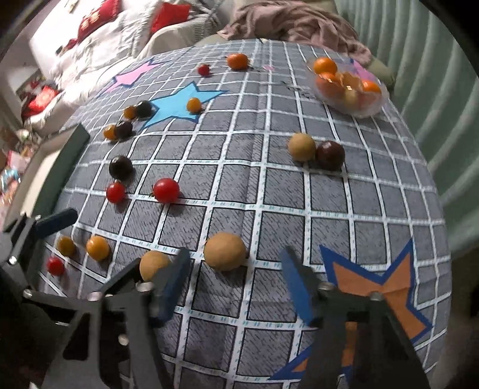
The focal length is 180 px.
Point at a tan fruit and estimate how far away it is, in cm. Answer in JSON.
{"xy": [224, 250], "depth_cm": 10.8}
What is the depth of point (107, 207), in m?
0.157
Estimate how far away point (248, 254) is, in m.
0.125
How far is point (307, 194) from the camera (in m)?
0.143
